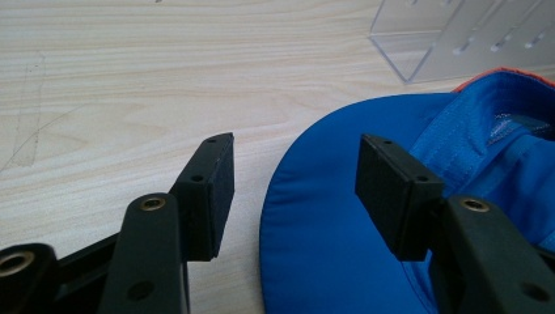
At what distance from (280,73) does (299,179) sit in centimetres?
10.4

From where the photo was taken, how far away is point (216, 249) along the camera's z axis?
81 millimetres

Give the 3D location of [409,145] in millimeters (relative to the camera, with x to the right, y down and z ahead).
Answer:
(69, -6, 150)

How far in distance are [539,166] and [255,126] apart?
0.157 m

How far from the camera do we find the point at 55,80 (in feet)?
0.567

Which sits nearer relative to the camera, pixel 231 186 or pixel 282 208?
pixel 231 186

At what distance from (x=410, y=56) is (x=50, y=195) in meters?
0.268

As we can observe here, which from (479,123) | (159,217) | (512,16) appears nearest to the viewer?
(159,217)

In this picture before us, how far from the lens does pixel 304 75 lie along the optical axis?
211 mm

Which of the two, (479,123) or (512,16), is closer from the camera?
(479,123)

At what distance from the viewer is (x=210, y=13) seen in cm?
23.6

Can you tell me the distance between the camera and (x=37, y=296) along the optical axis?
0.052m

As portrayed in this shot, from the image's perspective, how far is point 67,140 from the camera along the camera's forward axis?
152mm

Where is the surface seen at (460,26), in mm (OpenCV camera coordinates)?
(119, -85, 184)

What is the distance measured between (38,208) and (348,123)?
0.148m

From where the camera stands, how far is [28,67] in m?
0.176

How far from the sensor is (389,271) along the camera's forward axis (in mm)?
133

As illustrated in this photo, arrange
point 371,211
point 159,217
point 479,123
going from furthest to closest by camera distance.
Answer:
1. point 479,123
2. point 371,211
3. point 159,217

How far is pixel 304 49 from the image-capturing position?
22.9 centimetres

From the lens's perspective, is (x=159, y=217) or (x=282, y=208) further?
(x=282, y=208)

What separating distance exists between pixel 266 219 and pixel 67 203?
9.5 cm

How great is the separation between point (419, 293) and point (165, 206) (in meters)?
0.120

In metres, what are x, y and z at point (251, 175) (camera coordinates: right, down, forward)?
(-0.014, 0.010, 0.157)
